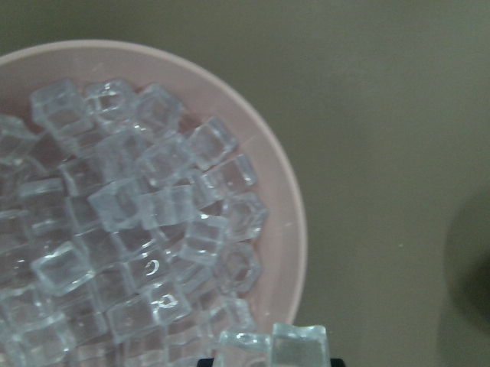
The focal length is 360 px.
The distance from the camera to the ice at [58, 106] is 190 mm.
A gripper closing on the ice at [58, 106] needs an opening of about 28 mm.
